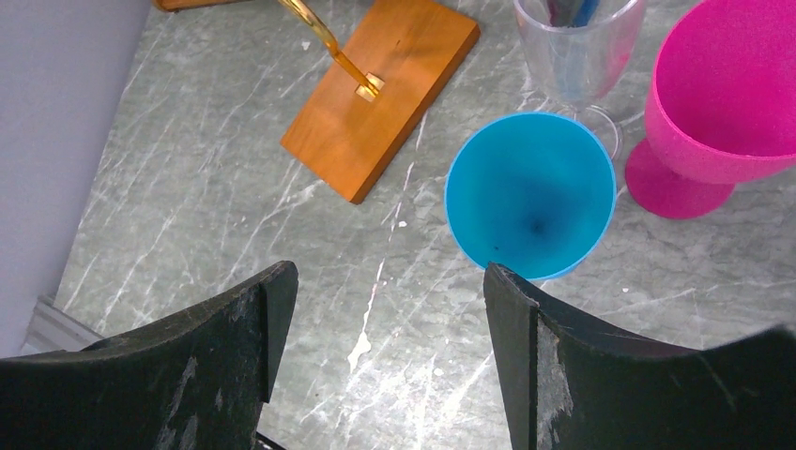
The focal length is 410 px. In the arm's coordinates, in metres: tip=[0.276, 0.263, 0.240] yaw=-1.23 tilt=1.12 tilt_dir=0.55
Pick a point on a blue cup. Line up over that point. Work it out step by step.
Blue cup: pixel (531, 177)
Spot straight below the gripper: (500, 293)
Gap right in the picture ≈ 0.042 m
Gap up in the picture ≈ 0.068 m
Picture right, in the arm's axes = (cos(yaw), sin(yaw)) = (cos(-1.23), sin(-1.23)) = (0.334, -0.942)
Picture up, in the arm's axes = (-sin(yaw), cos(yaw)) = (0.942, 0.334)
Move = gap right × picture right + gap up × picture up = 0.042 × (0.334, -0.942) + 0.068 × (0.942, 0.334) = (0.078, -0.017) m
Target = tip + move = (0.276, 0.263) + (0.078, -0.017) = (0.354, 0.246) m
Distance to move = √(0.078² + (-0.017)²) = 0.080 m
Lined up to begin with (within 0.02 m)? 0.080 ≥ 0.02, so no
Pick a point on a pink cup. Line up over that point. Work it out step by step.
Pink cup: pixel (720, 112)
Spot straight below the gripper: (500, 293)
Gap right in the picture ≈ 0.151 m
Gap up in the picture ≈ 0.102 m
Picture right, in the arm's axes = (cos(yaw), sin(yaw)) = (cos(-1.23), sin(-1.23)) = (0.334, -0.942)
Picture up, in the arm's axes = (-sin(yaw), cos(yaw)) = (0.942, 0.334)
Move = gap right × picture right + gap up × picture up = 0.151 × (0.334, -0.942) + 0.102 × (0.942, 0.334) = (0.147, -0.108) m
Target = tip + move = (0.276, 0.263) + (0.147, -0.108) = (0.423, 0.155) m
Distance to move = √(0.147² + (-0.108)²) = 0.182 m
Lined up to begin with (within 0.02 m)? 0.182 ≥ 0.02, so no
